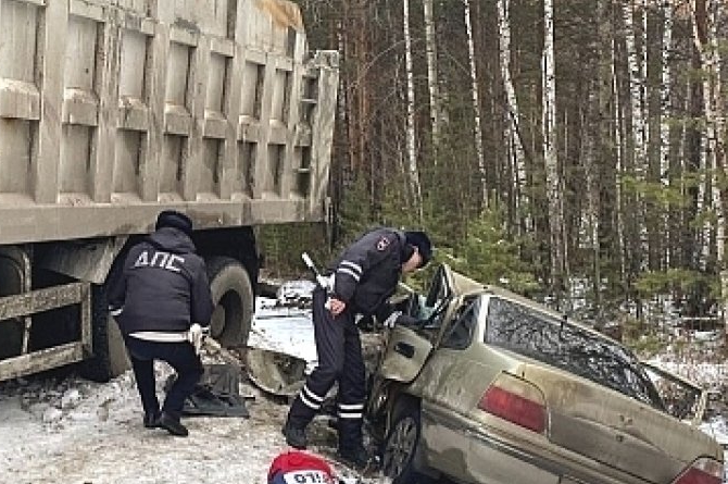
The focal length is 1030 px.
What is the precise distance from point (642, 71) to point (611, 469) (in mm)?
12262

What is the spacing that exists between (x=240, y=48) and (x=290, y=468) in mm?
4141

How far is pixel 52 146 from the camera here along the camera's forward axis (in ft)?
19.0

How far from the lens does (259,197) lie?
8549 mm

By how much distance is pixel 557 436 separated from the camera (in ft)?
16.9

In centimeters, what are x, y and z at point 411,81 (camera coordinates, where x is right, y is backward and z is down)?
(76, -1716, -266)

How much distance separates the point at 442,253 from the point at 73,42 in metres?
7.22

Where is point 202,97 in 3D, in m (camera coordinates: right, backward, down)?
(-1.17, -7.39, -1.05)

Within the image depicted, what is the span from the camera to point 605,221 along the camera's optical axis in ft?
50.8

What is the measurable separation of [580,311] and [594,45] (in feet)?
16.6

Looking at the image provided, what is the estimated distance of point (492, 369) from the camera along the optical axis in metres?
5.26

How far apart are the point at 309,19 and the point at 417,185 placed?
5994 millimetres

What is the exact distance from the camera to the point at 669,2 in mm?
13583

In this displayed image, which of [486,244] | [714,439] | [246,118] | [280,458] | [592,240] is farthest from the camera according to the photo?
[592,240]

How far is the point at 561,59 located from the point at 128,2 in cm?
1245

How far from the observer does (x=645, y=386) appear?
19.6 ft

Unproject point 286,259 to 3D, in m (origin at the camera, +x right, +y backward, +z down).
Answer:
(-1.42, -18.72, 0.32)

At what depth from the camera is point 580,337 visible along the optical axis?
20.0ft

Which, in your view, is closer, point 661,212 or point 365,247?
point 365,247

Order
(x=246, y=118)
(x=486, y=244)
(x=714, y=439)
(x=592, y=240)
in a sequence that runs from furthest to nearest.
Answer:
(x=592, y=240)
(x=486, y=244)
(x=246, y=118)
(x=714, y=439)

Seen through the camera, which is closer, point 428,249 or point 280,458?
point 280,458

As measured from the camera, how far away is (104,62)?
20.4 feet

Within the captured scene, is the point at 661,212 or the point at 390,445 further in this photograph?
the point at 661,212
